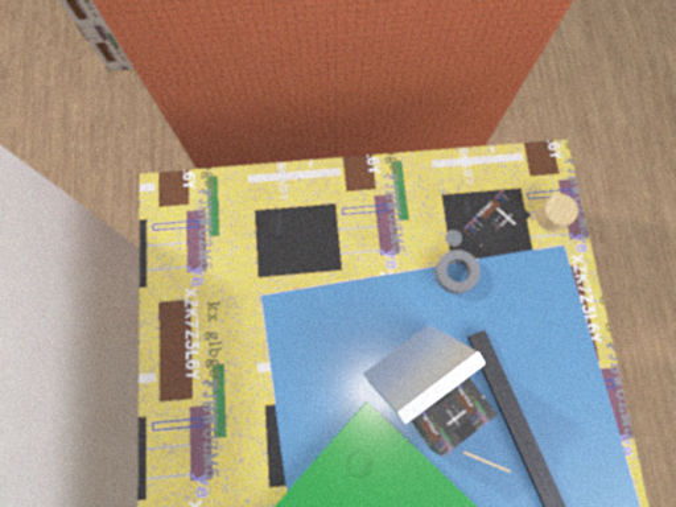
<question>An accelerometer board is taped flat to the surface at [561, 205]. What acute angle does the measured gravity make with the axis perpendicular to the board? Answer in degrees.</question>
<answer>0</answer>
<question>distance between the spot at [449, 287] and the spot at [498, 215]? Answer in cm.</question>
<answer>13</answer>
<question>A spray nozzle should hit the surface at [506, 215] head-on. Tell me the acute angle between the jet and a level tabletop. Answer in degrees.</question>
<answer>90</answer>
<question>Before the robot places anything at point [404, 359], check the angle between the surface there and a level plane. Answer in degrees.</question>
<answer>64</answer>
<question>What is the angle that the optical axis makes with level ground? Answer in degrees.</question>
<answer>75</answer>
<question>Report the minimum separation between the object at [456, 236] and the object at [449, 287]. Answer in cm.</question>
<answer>1</answer>
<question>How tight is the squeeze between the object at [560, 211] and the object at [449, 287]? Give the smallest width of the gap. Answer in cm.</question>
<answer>11</answer>
